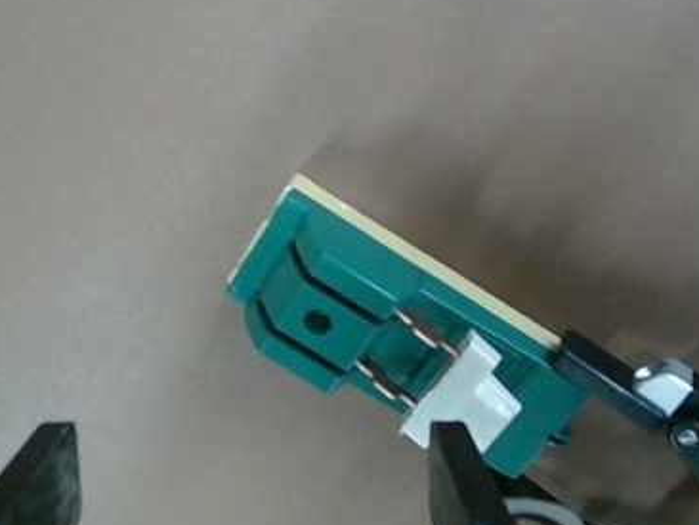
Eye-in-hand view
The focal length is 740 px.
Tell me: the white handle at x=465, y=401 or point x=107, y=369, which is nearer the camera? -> the white handle at x=465, y=401
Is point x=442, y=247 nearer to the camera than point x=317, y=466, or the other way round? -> point x=442, y=247
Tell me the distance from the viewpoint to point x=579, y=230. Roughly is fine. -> about 10 inches
